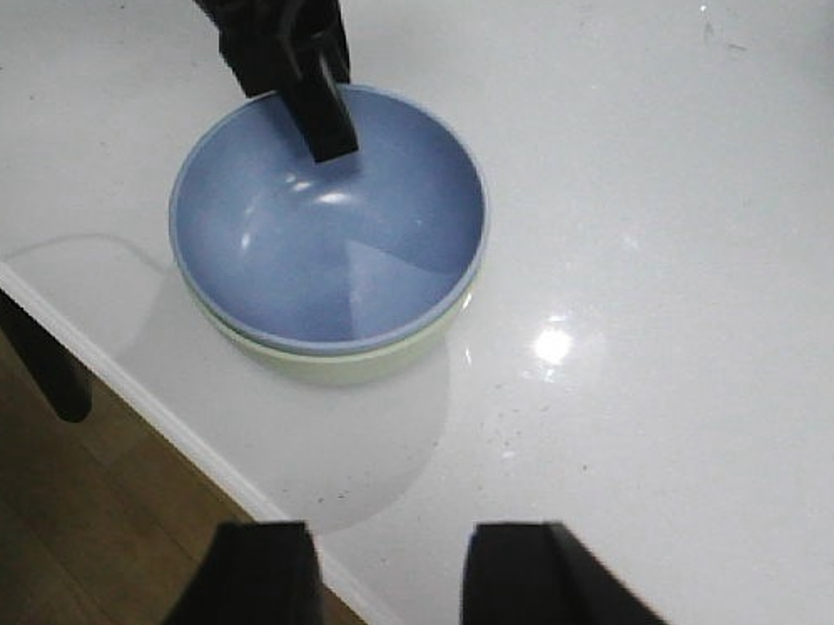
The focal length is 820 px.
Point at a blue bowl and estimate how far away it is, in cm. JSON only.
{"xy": [338, 256], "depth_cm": 39.9}
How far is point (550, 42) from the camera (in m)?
0.505
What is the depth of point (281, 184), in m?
0.397
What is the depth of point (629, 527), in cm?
34.7
